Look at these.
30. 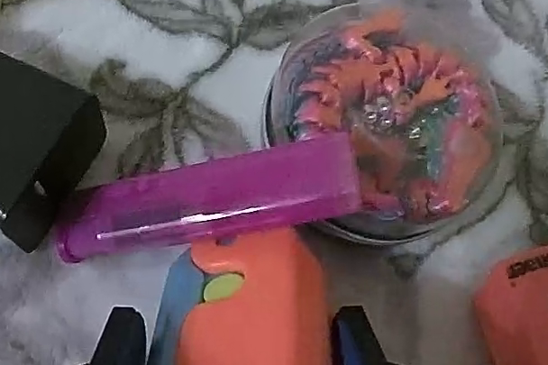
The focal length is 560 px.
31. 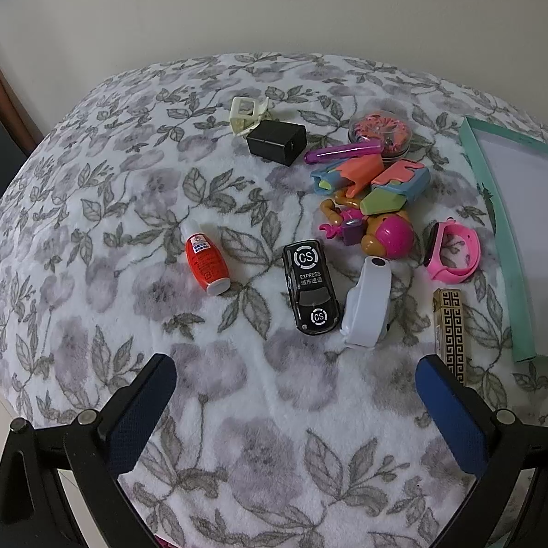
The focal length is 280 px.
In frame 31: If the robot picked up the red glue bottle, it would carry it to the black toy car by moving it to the right in the frame.
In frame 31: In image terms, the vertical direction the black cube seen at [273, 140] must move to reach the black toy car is down.
